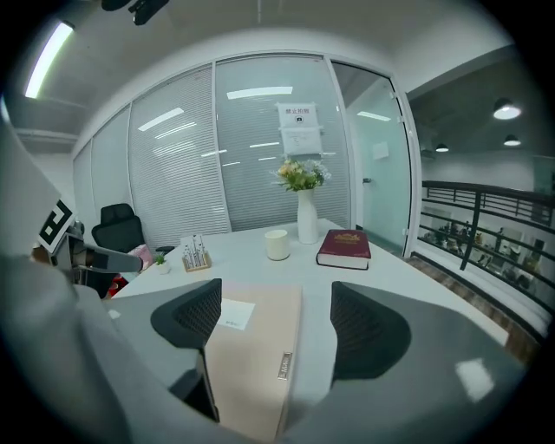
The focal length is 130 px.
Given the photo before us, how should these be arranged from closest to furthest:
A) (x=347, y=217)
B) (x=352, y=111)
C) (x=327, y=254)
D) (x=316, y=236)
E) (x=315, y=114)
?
(x=327, y=254)
(x=316, y=236)
(x=315, y=114)
(x=347, y=217)
(x=352, y=111)

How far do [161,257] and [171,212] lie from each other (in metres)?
0.810

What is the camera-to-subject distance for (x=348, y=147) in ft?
3.066

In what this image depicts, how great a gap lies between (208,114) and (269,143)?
58.6cm

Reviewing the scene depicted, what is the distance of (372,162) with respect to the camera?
142.2cm

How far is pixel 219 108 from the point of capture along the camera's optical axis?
84.0 cm

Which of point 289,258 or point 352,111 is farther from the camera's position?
point 352,111

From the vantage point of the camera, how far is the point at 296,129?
0.898 metres

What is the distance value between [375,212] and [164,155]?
102.07 inches

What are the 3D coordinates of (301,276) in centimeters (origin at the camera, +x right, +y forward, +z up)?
(7.1, 34.8, -16.3)

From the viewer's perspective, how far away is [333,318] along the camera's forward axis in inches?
2.96

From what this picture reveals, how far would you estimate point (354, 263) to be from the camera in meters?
0.326

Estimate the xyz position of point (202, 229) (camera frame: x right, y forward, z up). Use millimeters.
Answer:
(-640, 1057, -97)

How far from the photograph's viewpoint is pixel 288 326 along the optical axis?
6.14 inches

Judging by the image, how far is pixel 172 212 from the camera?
1011 mm

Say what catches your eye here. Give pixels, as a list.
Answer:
- beige folder (250, 358)

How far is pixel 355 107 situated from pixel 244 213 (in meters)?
1.793

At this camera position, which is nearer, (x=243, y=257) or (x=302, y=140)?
(x=243, y=257)
